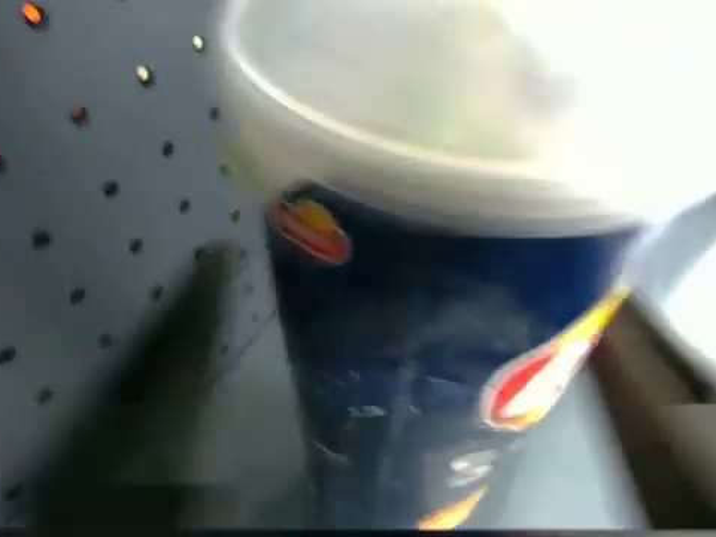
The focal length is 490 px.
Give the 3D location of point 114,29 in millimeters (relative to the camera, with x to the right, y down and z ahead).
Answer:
(-70, -69, 142)

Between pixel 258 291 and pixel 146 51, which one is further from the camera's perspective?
pixel 258 291

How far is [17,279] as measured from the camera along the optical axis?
0.14 meters

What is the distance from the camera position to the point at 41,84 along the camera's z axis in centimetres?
12.9

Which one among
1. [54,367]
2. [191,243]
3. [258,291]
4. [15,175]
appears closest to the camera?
[15,175]

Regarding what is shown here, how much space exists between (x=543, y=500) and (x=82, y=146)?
0.23 meters

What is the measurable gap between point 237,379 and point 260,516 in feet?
0.23

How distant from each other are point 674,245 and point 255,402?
0.29m

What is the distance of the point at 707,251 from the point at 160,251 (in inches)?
13.48

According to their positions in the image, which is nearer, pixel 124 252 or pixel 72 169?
pixel 72 169

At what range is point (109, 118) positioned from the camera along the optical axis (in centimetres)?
14.9

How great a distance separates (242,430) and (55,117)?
161 mm

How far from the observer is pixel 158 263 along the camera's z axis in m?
0.18

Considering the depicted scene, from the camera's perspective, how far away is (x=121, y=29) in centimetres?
14.3

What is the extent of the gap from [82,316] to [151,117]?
0.231ft

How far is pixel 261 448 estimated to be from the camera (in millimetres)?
232

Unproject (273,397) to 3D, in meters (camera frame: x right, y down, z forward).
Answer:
(-0.043, 0.066, 0.249)

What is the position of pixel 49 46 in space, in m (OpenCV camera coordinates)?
(-0.080, -0.058, 0.128)

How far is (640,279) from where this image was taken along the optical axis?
311 millimetres

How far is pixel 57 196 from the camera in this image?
14.3 centimetres

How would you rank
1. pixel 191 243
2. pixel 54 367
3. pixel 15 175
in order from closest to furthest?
1. pixel 15 175
2. pixel 54 367
3. pixel 191 243

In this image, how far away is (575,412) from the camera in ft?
0.81

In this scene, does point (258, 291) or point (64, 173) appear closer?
point (64, 173)
